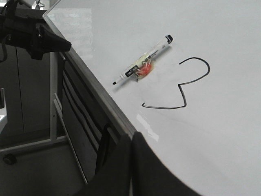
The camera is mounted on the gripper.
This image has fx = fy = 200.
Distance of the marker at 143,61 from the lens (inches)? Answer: 14.5 inches
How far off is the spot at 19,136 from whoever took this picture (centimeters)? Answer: 124.5 centimeters
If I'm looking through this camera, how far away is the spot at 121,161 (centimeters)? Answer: 8.2 centimeters
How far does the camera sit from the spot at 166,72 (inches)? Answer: 14.0 inches
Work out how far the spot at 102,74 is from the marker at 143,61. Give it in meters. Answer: 0.117 meters
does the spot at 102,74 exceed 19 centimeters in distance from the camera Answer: yes
